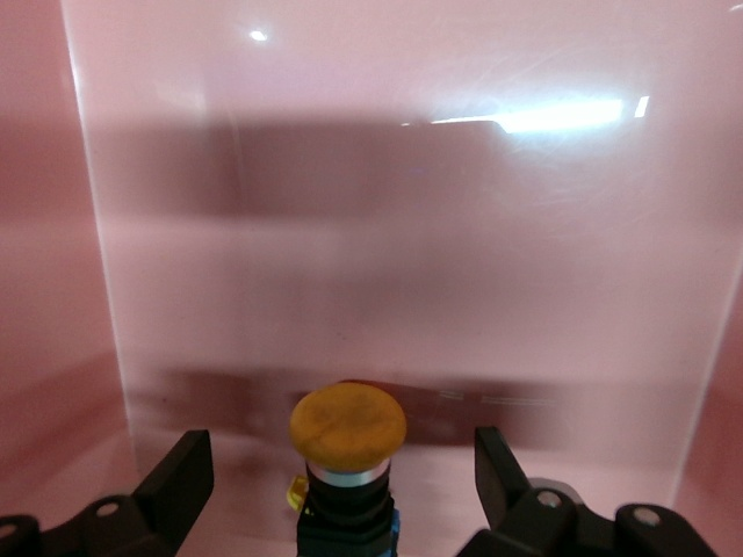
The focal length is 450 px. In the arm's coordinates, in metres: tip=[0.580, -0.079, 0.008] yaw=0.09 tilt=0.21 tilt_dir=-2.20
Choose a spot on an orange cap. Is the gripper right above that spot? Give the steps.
Orange cap: at (346, 426)
Where the gripper would land: (344, 443)
Error right in the image ≈ 0.003 m
Error up in the image ≈ 0.015 m
Image right, in the arm's axes = (cos(yaw), sin(yaw)) = (cos(0.09), sin(0.09)) = (0.996, 0.090)
Image up, in the arm's axes = (-sin(yaw), cos(yaw)) = (-0.090, 0.996)
Move = error right × image right + error up × image up = 0.003 × (0.996, 0.090) + 0.015 × (-0.090, 0.996) = (0.002, 0.015) m
New position = tip + move = (0.580, -0.079) + (0.002, 0.015) = (0.582, -0.064) m
Distance to move = √(0.002² + 0.015²) = 0.015 m
Lined up (within 0.02 m)? 0.015 < 0.02, so yes
